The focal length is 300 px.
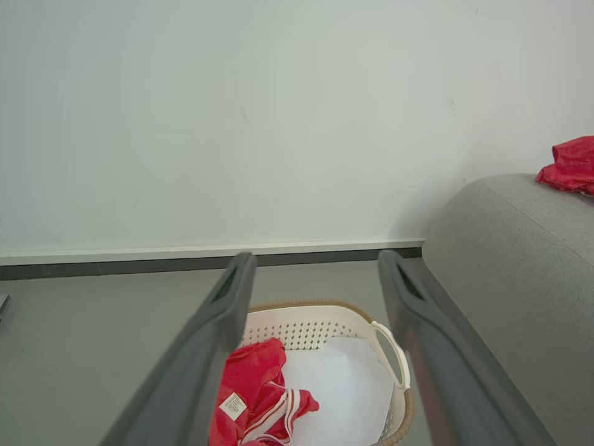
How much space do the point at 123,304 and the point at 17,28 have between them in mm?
494

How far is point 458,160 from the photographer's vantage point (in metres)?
0.729

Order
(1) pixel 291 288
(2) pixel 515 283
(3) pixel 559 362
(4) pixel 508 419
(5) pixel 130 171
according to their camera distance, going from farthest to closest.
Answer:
(1) pixel 291 288 → (5) pixel 130 171 → (2) pixel 515 283 → (3) pixel 559 362 → (4) pixel 508 419

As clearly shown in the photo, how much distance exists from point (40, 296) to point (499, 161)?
3.628 ft

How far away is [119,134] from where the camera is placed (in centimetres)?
54.1

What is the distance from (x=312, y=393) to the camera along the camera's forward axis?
1.543 feet

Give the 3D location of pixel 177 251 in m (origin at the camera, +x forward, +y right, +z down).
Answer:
(0.693, -0.270, 0.065)

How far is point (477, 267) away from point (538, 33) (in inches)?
19.45

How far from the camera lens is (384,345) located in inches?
20.41

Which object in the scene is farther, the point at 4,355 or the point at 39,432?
the point at 4,355

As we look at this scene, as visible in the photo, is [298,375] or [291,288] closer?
[298,375]

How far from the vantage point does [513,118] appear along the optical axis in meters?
0.690

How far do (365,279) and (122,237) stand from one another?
1.924ft

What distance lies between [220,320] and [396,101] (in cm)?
63.7

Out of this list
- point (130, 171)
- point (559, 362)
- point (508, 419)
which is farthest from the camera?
point (130, 171)

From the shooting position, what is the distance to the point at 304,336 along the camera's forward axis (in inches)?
21.25

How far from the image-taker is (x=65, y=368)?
51.2 cm

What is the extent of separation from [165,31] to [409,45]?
0.418 metres

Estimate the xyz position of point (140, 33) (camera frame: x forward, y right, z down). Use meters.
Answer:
(0.468, -0.237, -0.287)

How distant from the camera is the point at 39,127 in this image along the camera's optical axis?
0.508 m

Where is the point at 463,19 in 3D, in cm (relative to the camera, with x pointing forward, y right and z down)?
(54.7, 30.7, -37.6)

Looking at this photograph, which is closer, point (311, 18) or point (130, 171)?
point (311, 18)

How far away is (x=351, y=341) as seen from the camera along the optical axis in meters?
0.523
